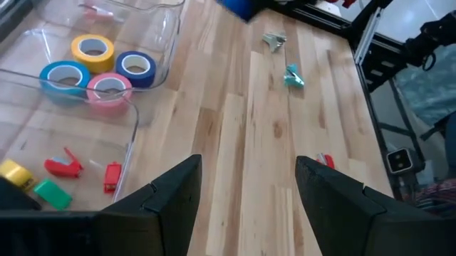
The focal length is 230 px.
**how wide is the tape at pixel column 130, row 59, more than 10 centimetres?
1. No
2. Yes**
1

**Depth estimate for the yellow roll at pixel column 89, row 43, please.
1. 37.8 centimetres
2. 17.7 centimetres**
1

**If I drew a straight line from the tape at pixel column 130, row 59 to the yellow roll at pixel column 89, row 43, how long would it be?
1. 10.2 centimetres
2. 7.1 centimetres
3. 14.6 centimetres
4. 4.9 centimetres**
2

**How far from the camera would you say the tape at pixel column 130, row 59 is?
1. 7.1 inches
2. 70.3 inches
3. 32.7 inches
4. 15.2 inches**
4

